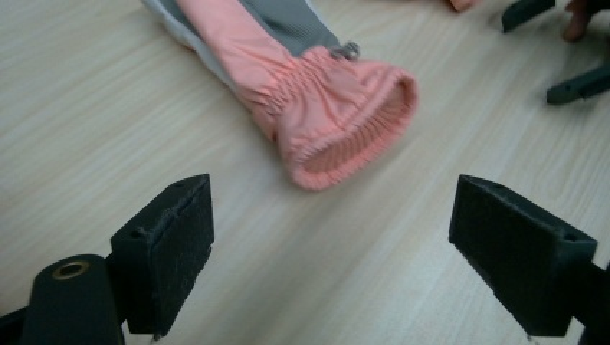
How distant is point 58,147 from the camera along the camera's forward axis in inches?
7.70

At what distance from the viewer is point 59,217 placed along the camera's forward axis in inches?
6.99

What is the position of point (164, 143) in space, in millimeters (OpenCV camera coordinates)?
(-92, -19, 203)

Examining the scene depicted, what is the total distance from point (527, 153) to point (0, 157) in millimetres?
350

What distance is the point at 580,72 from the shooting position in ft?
0.878

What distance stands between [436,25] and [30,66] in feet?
1.058

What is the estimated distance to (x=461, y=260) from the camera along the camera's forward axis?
7.40 inches

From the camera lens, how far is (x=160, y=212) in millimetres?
67

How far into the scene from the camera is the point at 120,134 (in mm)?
203

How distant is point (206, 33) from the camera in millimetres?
187

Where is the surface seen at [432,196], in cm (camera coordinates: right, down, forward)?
(8.3, 1.5, 20.4)

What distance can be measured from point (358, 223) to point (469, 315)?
80 millimetres

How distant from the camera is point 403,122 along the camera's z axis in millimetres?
201

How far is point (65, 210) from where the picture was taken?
0.180 metres

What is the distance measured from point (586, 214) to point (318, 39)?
0.215 metres

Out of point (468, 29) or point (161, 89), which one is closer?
point (161, 89)

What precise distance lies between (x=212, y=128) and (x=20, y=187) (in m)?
0.115

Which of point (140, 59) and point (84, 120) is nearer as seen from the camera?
point (84, 120)

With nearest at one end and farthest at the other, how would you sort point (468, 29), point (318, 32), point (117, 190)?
point (117, 190), point (318, 32), point (468, 29)

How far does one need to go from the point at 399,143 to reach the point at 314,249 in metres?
0.097

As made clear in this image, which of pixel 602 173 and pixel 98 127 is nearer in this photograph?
pixel 98 127

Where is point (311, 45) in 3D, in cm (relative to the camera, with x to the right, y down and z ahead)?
(0.4, -8.1, 19.9)

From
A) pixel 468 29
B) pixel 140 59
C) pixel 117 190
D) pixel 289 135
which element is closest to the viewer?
pixel 289 135
